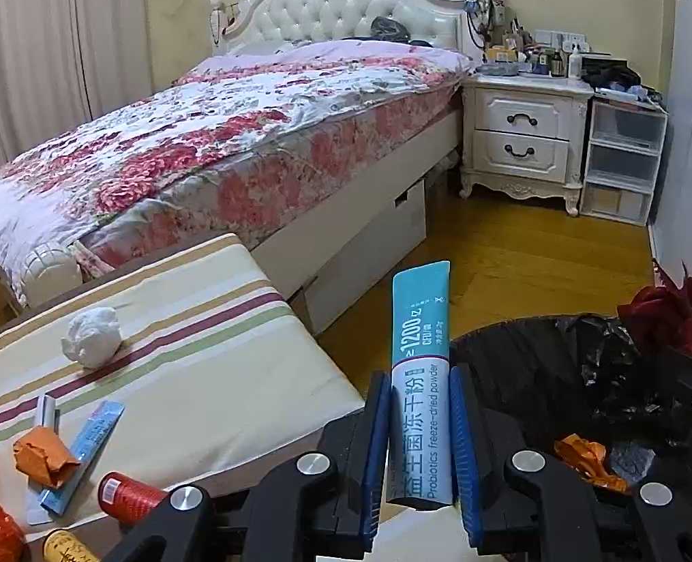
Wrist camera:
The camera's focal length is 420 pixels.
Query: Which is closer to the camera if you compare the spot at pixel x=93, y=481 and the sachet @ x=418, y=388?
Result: The sachet @ x=418, y=388
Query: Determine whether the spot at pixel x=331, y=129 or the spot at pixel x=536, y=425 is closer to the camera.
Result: The spot at pixel x=536, y=425
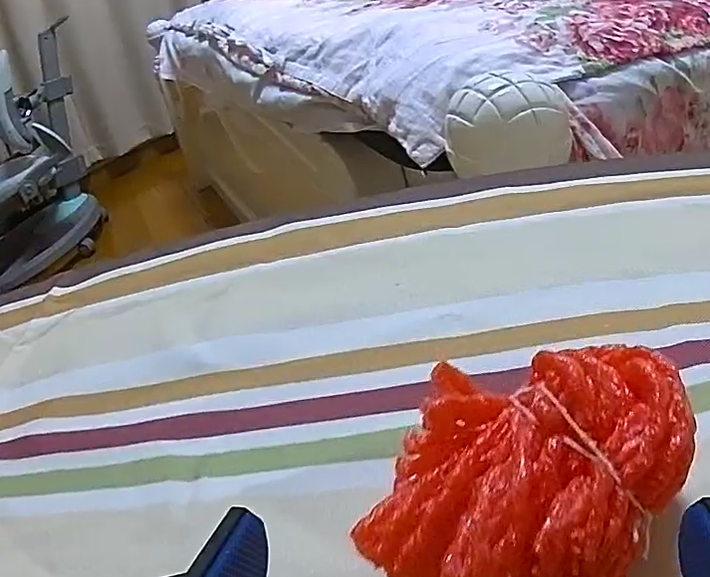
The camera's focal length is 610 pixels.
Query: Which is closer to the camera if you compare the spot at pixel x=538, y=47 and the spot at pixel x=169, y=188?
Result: The spot at pixel x=538, y=47
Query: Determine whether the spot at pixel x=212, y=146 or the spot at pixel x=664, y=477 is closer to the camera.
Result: The spot at pixel x=664, y=477
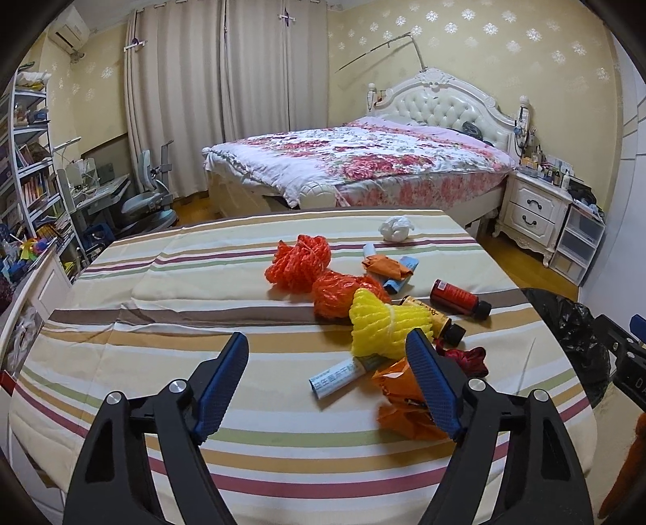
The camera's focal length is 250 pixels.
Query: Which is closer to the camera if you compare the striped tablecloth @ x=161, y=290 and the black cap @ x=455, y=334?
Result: The black cap
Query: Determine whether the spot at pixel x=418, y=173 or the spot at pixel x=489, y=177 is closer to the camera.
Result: The spot at pixel x=418, y=173
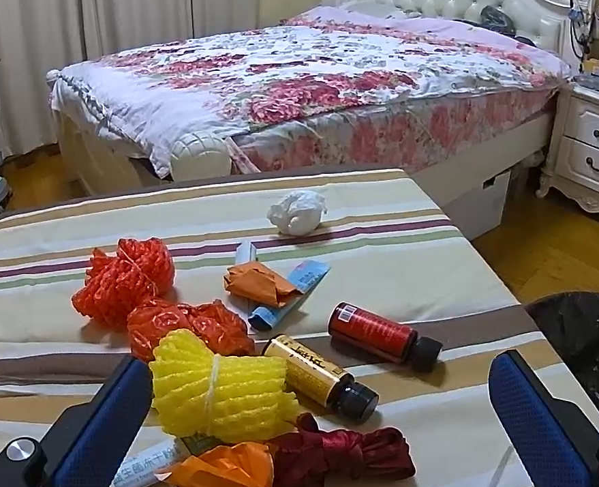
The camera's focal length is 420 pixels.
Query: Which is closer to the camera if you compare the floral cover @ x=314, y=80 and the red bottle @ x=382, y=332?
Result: The red bottle
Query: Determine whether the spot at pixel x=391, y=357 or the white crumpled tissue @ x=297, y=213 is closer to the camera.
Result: The spot at pixel x=391, y=357
